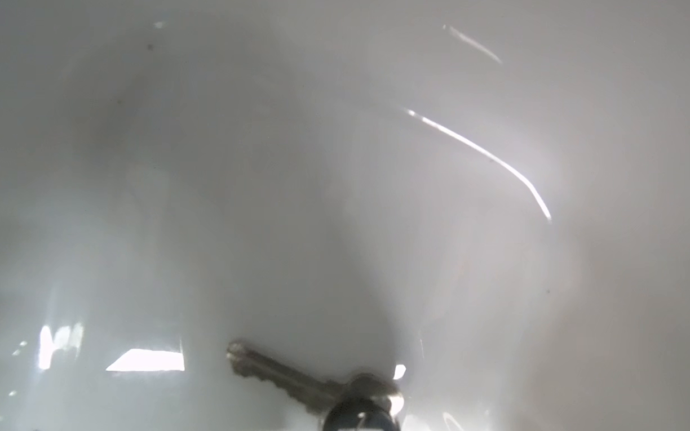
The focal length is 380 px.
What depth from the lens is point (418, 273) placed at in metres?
0.11

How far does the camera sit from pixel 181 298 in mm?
97

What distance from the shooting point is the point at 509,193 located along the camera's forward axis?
4.14 inches

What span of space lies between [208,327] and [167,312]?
10 millimetres

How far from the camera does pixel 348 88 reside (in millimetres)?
96

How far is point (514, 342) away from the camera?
0.376 feet

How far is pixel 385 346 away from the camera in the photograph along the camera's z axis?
10.8cm

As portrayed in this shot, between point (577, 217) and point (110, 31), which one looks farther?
point (577, 217)

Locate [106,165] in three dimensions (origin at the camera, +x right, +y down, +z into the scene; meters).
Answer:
(-0.052, -0.010, 0.091)

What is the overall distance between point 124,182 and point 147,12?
0.112 ft

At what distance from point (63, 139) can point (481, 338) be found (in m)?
0.12

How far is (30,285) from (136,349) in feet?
0.08

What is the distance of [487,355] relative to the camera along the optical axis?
114 millimetres

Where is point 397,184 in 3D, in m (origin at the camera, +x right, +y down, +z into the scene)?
(0.014, -0.007, 0.101)

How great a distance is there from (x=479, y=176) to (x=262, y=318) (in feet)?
0.23

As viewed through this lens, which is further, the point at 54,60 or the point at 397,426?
the point at 397,426

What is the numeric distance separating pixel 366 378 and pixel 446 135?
0.226 ft

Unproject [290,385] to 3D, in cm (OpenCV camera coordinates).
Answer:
(-1.5, 4.5, 10.6)

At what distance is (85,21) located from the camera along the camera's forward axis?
87 millimetres

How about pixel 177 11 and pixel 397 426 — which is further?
pixel 397 426

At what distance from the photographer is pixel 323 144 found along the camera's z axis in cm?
9.7
